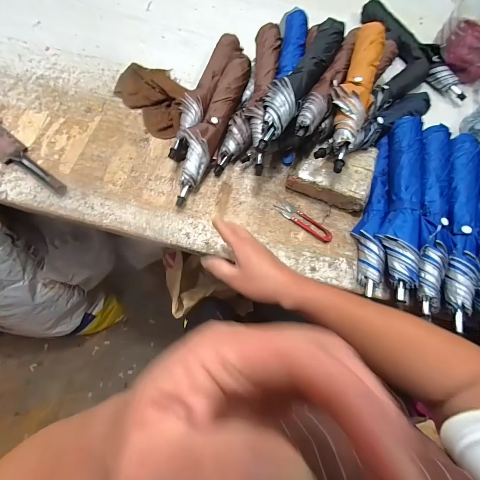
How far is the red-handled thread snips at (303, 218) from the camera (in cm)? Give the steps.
Edge pixels: (276, 204), (332, 240)
Actual size ≈ 11.9 cm
Size in pixels = √((332 − 276)² + (240 − 204)²) = 67 px
Focal length ≈ 260 px
Distance = focal length × actual size / size in pixels = 260 × 11.9 / 67 = 46.2 cm
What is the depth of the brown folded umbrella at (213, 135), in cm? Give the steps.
Edge pixels: (245, 55), (176, 205)
Actual size ≈ 31.6 cm
Size in pixels = √((245 − 176)² + (205 − 55)²) = 165 px
Distance = focal length × actual size / size in pixels = 260 × 31.6 / 165 = 49.8 cm
